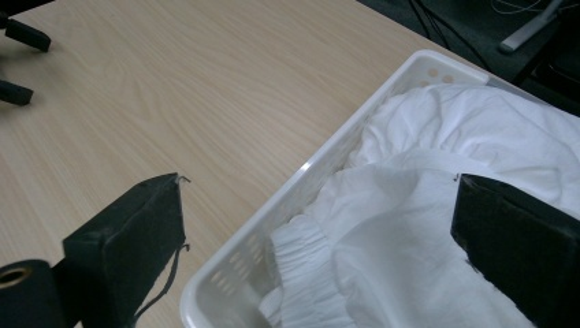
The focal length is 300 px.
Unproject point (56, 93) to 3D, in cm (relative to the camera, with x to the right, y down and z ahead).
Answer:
(-27.2, -8.2, 34.5)

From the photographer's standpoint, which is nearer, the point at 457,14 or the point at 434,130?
the point at 434,130

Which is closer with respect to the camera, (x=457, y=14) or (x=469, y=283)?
(x=469, y=283)

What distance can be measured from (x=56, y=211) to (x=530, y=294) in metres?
0.334

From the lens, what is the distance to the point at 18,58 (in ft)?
1.231

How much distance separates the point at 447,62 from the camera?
27.1 centimetres

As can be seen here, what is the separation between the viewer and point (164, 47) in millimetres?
393

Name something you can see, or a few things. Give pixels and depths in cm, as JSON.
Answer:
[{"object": "white perforated basket", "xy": [274, 226], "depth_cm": 21.4}, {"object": "white cloth", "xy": [438, 226], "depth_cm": 15.6}]

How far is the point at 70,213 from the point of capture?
267 mm

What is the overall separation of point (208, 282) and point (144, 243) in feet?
0.386

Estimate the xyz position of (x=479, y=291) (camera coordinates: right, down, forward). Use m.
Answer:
(0.095, 0.064, 0.148)

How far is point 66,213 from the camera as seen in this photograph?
10.52 inches

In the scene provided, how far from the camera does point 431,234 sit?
0.156m

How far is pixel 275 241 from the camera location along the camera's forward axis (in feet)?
0.674

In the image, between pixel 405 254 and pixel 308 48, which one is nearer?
pixel 405 254

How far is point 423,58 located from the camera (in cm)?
27.4

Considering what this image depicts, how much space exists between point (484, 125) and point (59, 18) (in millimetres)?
539

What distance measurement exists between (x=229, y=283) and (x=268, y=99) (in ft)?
0.709
